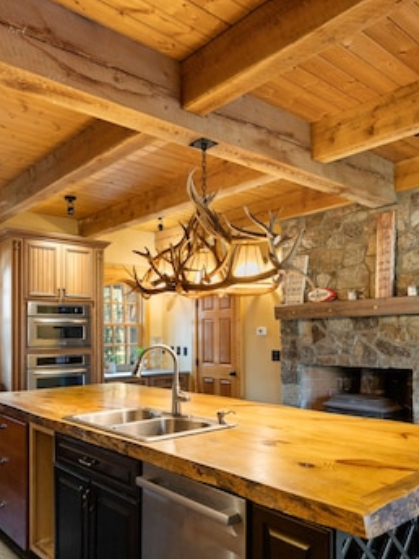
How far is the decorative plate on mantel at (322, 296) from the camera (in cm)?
458.0
